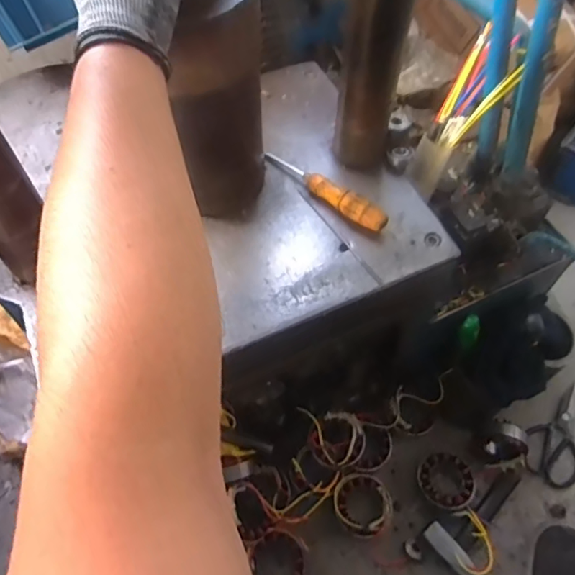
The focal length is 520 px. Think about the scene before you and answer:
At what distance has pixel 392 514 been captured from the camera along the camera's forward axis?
85.2 centimetres

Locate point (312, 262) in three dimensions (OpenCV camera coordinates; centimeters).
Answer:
(2.8, -2.9, 58.1)

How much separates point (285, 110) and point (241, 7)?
293 millimetres

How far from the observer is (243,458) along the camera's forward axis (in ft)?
2.578

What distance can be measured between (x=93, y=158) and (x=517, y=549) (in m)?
0.869

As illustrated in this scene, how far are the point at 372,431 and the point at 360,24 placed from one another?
632mm

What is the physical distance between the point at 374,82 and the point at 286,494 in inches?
24.58

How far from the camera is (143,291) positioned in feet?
0.728

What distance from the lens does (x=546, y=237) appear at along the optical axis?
2.151ft

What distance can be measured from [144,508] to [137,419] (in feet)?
0.100

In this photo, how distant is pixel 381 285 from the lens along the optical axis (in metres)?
0.571

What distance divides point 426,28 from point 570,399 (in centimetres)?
77.4

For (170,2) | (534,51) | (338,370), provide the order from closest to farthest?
(170,2) < (534,51) < (338,370)

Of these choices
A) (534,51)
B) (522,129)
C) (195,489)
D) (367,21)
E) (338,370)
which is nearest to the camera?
(195,489)

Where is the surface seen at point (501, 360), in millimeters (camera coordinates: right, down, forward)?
(320, 108, 785)

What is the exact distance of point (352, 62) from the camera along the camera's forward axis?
0.535 meters

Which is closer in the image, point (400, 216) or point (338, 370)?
point (400, 216)

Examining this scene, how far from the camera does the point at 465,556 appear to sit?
31.17 inches

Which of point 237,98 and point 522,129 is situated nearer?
point 237,98

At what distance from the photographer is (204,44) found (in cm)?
41.2

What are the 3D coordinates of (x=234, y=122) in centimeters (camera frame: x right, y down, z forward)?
(-5.7, -17.7, 55.1)

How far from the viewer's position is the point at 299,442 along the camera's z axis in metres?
0.843
